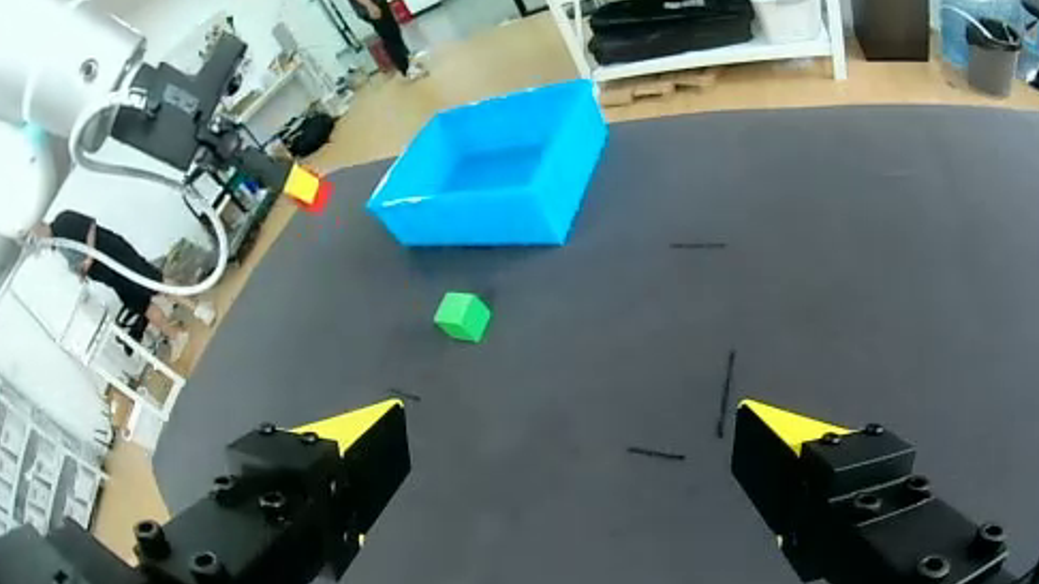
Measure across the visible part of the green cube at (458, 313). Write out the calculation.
True size ≈ 4.7 cm
Endpoints: (438, 303), (488, 328)
Apparent size = sqrt((488 - 438)^2 + (328 - 303)^2) = 56 px
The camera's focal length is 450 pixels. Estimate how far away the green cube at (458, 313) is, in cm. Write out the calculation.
Depth = focal length * true size / apparent size = 450 * 4.7 / 56 = 37.8 cm
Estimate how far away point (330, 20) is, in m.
3.768
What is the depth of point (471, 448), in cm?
30.1
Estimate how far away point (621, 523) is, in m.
0.231
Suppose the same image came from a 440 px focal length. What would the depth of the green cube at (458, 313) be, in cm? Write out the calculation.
Depth = focal length * true size / apparent size = 440 * 4.7 / 56 = 36.9 cm
